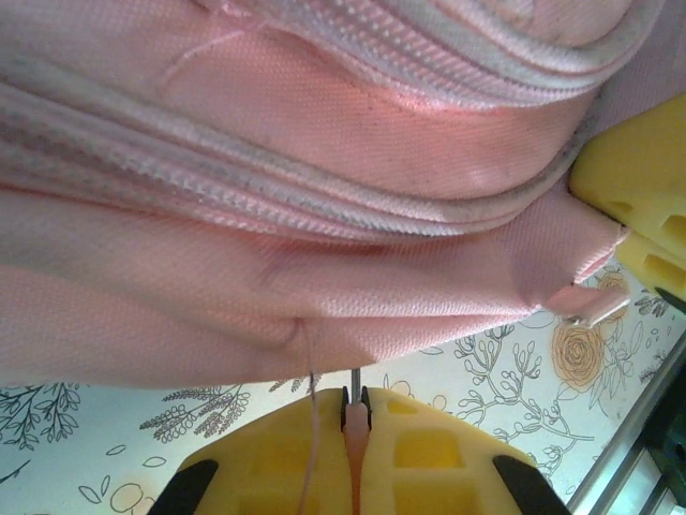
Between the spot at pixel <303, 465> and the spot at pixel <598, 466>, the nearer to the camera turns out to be the spot at pixel <303, 465>.
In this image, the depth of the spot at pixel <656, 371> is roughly 23.9 centimetres.
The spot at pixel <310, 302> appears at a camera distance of 8.9 centimetres.
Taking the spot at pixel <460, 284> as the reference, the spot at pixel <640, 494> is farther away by 12.9 centimetres.
